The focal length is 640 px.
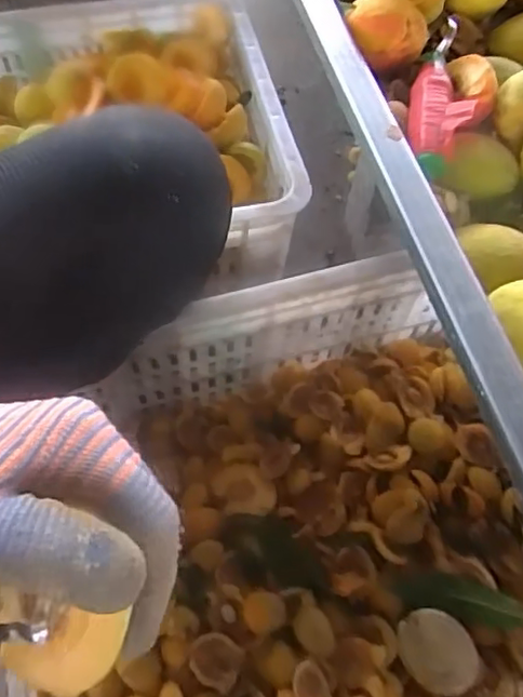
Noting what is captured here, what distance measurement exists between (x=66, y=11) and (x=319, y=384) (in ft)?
1.707

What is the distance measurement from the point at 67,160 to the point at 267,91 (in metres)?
0.381

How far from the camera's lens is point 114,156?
0.326 m

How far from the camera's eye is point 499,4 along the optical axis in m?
0.484

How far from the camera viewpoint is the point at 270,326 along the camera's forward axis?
0.577 m

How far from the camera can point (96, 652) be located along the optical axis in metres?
0.229

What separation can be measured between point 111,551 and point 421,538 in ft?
1.393

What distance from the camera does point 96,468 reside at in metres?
0.235

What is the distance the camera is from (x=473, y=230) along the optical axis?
1.265ft

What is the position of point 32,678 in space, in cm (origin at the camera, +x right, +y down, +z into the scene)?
(-7.8, 10.6, 23.2)

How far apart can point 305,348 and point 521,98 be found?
312 millimetres

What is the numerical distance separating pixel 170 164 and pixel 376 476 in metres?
0.385

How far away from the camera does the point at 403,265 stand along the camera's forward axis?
557 millimetres

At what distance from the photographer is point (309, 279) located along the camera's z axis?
54.1 cm

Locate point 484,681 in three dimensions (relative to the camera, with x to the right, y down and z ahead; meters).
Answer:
(0.156, 0.233, 0.565)

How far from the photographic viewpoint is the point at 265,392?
679 millimetres

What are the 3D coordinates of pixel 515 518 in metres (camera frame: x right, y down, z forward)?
(0.201, 0.128, 0.604)

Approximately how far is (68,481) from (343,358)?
1.533 feet
